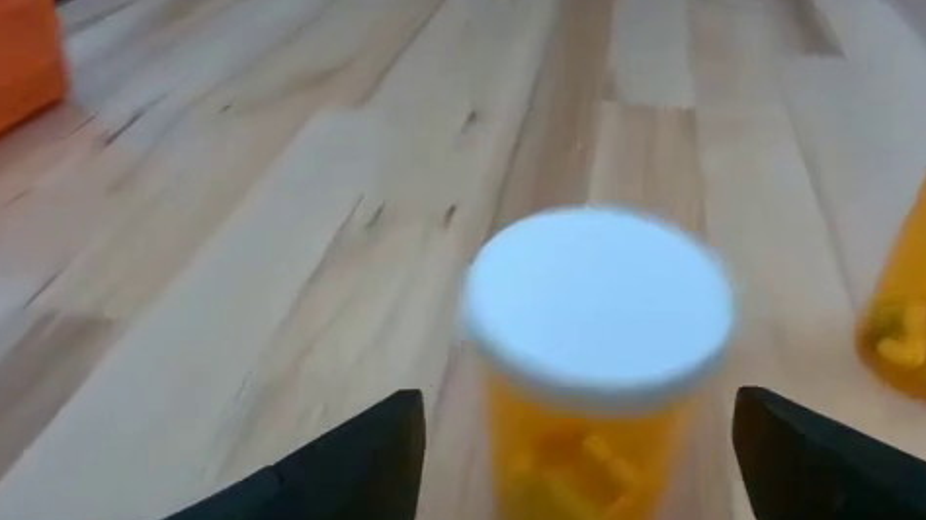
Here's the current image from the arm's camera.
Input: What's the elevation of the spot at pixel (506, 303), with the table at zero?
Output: Its height is 0.067 m.
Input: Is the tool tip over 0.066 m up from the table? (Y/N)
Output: N
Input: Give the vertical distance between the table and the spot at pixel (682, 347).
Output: Its height is 0.066 m.
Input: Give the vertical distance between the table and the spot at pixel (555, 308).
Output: Its height is 0.067 m.
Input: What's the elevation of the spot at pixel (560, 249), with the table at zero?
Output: Its height is 0.066 m.
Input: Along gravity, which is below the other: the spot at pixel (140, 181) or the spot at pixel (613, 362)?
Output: The spot at pixel (140, 181) is lower.
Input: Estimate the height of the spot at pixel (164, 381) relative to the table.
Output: It's 0.000 m up.
